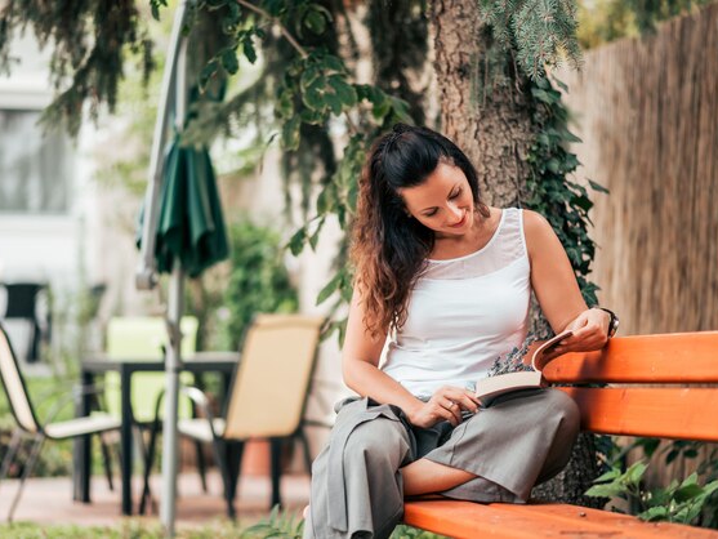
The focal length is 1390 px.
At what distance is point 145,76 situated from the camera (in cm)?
582

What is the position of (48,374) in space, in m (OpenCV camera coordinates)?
(-2.75, 0.93, 12.29)

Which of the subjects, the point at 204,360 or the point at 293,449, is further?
the point at 293,449

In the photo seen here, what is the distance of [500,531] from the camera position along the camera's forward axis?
2.82 metres

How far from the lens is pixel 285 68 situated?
5225 millimetres

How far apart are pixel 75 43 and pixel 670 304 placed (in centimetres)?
254

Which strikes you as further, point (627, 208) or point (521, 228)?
point (627, 208)

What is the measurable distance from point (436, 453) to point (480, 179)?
111 centimetres

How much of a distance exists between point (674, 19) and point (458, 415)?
266cm

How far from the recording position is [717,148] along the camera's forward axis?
503cm

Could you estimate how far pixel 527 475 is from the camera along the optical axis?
325 centimetres

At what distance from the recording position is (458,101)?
13.8ft

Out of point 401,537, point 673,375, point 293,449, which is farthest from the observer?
point 293,449

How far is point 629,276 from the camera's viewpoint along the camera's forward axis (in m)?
5.55

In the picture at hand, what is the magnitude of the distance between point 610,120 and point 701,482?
1674mm

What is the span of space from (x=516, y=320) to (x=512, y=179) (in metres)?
0.80

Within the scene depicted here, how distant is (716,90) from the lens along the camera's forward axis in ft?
16.6

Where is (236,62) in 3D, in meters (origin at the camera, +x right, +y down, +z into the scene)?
(-0.39, -0.67, 4.47)

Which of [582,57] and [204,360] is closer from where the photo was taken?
[582,57]

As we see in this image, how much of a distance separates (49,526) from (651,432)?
3.66m

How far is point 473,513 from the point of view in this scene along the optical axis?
10.1 ft

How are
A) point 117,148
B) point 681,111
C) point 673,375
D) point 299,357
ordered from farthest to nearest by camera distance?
point 117,148
point 299,357
point 681,111
point 673,375

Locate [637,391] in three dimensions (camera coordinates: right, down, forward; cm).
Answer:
(64, 28, 320)
